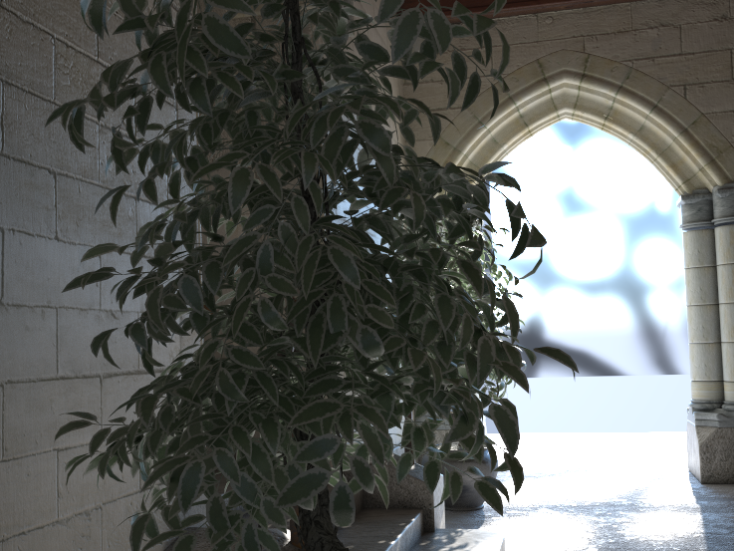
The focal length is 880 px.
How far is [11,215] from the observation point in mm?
1596

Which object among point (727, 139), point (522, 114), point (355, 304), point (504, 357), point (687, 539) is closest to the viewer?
point (355, 304)

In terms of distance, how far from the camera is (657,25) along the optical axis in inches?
215

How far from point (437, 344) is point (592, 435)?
7.11m

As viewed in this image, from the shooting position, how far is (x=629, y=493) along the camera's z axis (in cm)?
494

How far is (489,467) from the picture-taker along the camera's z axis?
4.54 m

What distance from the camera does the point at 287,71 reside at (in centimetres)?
127

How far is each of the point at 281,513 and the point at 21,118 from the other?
944 millimetres

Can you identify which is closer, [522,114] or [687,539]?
[687,539]

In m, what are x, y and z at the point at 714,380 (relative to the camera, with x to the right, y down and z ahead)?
(2.10, 0.63, 5.37)

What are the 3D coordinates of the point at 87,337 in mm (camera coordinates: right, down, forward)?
(-583, 129, 1827)

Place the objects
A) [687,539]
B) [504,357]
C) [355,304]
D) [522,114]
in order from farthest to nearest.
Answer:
[522,114] → [687,539] → [504,357] → [355,304]

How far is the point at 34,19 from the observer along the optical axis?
170cm

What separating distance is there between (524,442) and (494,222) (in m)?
1.90

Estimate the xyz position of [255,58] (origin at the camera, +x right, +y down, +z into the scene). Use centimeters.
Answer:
(-17, -32, 131)

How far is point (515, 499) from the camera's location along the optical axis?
4.85 meters

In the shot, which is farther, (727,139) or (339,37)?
(727,139)

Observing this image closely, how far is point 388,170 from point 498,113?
4.63 meters

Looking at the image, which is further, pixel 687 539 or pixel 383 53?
pixel 687 539

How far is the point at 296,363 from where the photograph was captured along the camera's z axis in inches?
56.2

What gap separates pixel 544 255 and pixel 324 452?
256 inches

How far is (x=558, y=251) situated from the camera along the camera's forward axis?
7337 millimetres

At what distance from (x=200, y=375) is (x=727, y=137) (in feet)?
16.2
